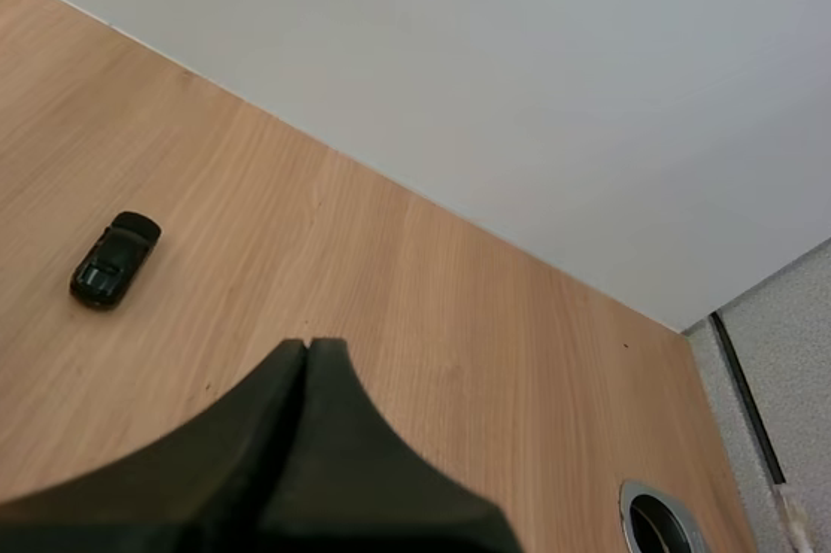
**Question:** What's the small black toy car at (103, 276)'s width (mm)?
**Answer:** 26 millimetres

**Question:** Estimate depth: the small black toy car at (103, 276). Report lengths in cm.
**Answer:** 30.4 centimetres

